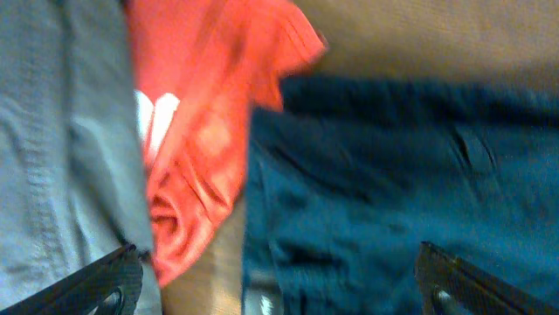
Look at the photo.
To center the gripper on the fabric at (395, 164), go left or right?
right
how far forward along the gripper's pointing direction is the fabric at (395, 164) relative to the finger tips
0.099 m
